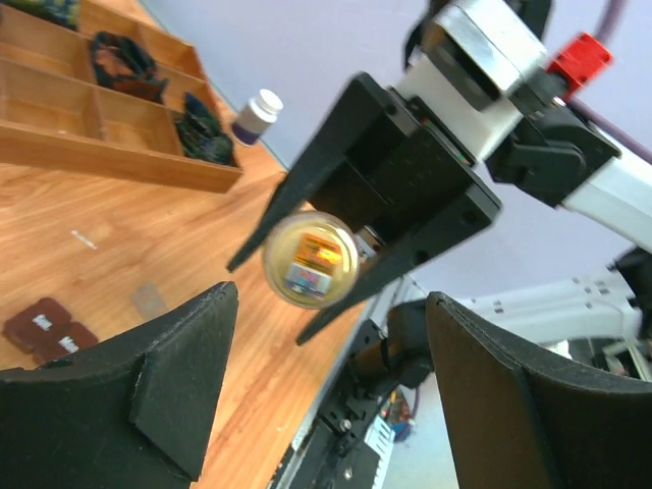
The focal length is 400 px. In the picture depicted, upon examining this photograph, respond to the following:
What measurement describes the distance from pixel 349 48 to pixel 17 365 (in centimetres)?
63.0

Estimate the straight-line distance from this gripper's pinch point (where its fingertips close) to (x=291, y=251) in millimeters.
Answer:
30

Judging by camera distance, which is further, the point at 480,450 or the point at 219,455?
the point at 219,455

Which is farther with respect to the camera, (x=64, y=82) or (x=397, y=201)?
(x=64, y=82)

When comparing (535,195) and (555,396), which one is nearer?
(555,396)

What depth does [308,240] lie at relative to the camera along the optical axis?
16.8 centimetres

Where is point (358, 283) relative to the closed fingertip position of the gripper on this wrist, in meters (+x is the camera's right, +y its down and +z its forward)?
(0.015, 0.001, 0.065)

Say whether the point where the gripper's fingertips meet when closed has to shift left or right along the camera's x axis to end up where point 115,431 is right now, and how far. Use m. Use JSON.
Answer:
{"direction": "left", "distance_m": 0.038}

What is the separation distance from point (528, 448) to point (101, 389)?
0.245ft

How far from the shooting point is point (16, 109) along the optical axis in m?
0.405

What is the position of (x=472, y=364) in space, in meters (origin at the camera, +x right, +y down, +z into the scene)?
(0.035, 0.029, 0.099)

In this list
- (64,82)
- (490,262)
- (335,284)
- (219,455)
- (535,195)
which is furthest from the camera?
(490,262)

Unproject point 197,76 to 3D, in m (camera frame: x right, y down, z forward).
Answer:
(-0.207, -0.263, 0.606)

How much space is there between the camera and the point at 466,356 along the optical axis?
104 mm

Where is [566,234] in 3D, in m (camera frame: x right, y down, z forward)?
(0.402, -0.023, 0.677)

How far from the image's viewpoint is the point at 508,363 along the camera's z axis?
0.082m

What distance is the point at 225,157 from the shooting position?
1.724ft

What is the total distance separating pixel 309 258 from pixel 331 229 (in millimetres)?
16

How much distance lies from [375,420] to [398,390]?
0.245ft

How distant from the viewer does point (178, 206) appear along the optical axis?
491 millimetres

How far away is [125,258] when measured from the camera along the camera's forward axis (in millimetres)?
405

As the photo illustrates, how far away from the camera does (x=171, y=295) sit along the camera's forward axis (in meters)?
0.418

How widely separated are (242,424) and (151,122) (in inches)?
15.06

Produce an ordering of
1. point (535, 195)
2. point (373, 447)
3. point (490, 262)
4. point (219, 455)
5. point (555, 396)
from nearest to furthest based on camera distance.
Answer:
point (555, 396)
point (535, 195)
point (219, 455)
point (373, 447)
point (490, 262)

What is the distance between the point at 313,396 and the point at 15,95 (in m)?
0.459

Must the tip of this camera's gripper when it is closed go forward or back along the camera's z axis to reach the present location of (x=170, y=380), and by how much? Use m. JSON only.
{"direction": "back", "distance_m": 0.057}

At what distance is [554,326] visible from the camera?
412mm
